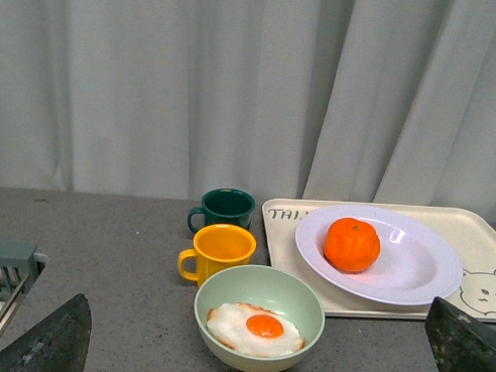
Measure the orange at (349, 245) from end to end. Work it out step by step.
Real size ≈ 7.2 cm
Opposite edges: (324, 245), (379, 245)
Size in the image = 379 − 324 = 55 px
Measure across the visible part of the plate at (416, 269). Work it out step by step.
Real size ≈ 22.9 cm
Opposite edges: (297, 227), (461, 282)
Size in the image = √((461 − 297)² + (282 − 227)²) = 173 px
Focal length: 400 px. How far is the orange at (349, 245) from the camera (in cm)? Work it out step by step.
Distance from the camera = focal length × real size ÷ size in the image = 400 × 7.2 ÷ 55 = 52.4 cm
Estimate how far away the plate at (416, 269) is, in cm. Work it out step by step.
Distance from the camera = focal length × real size ÷ size in the image = 400 × 22.9 ÷ 173 = 52.9 cm
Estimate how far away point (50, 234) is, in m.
0.616
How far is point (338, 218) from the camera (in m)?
0.644
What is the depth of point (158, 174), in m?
0.696
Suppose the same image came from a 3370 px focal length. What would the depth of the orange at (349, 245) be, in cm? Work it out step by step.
Distance from the camera = focal length × real size ÷ size in the image = 3370 × 7.2 ÷ 55 = 441.2 cm
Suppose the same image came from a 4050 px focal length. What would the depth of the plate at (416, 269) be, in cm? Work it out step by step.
Distance from the camera = focal length × real size ÷ size in the image = 4050 × 22.9 ÷ 173 = 536.1 cm
